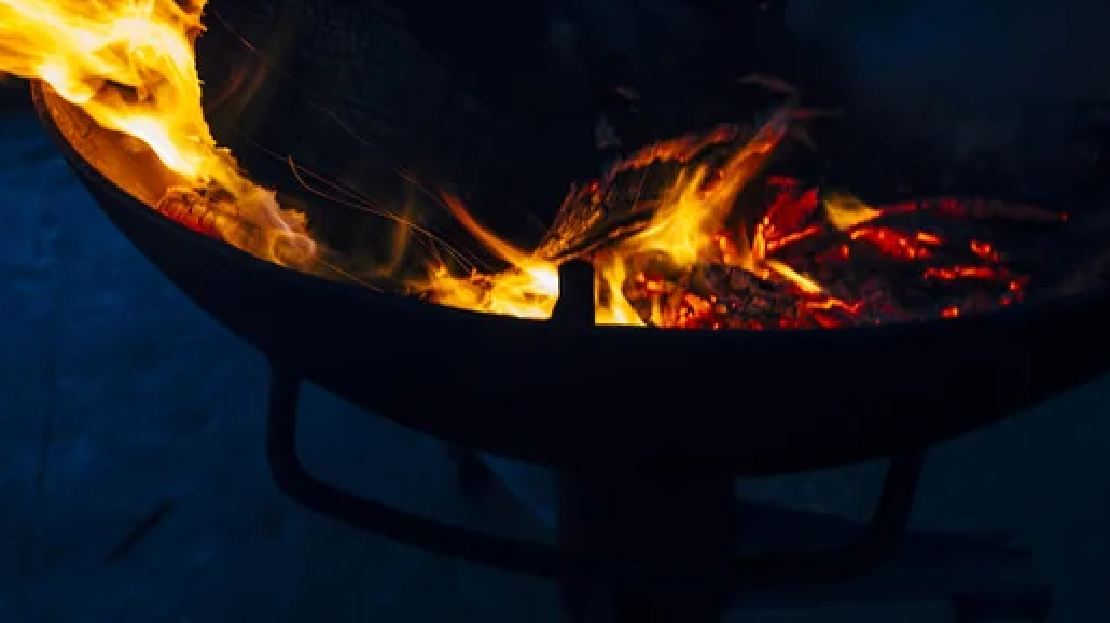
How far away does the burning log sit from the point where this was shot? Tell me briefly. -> 0.680 meters.
